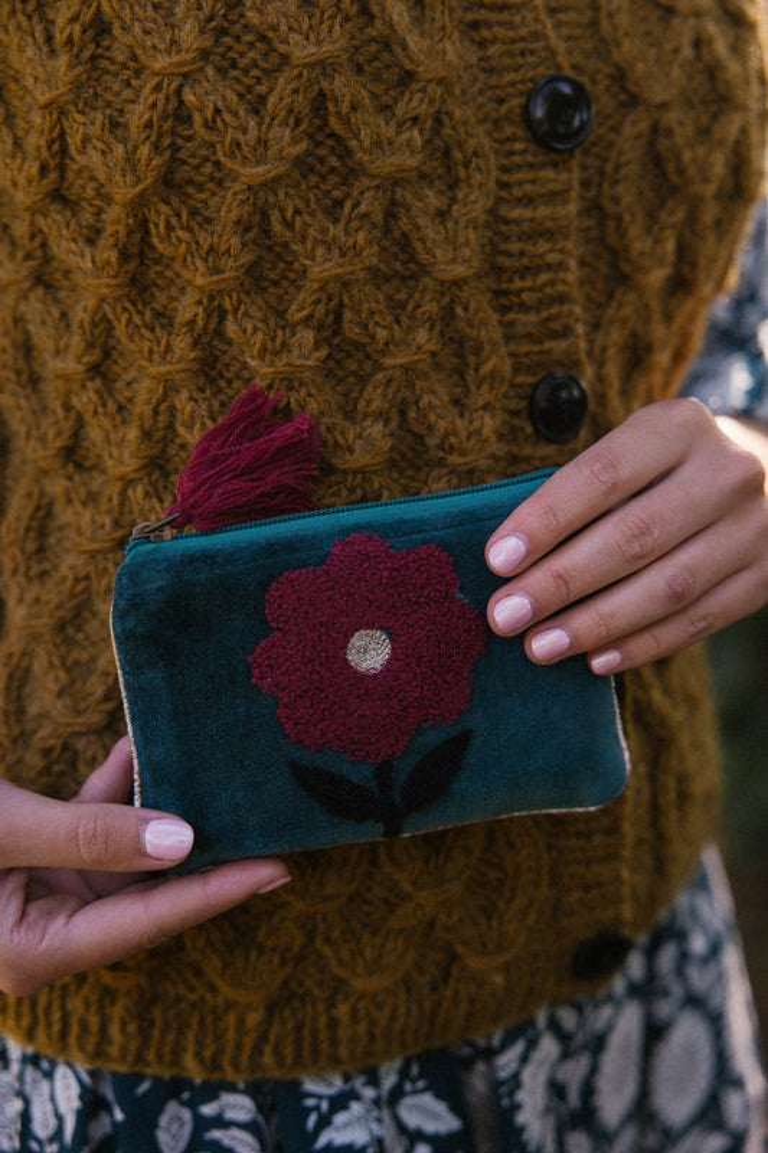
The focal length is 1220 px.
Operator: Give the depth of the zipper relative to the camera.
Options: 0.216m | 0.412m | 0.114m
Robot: 0.412m
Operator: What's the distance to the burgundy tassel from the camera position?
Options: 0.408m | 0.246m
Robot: 0.408m
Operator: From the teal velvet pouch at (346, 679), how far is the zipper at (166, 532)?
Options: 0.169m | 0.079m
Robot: 0.079m
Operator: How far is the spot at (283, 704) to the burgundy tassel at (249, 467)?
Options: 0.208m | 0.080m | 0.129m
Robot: 0.080m
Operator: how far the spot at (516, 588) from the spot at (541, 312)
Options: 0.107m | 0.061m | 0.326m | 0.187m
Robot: 0.107m
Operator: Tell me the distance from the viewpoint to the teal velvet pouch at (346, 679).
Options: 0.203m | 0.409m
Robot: 0.409m
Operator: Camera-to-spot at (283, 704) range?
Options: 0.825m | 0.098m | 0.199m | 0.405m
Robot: 0.405m
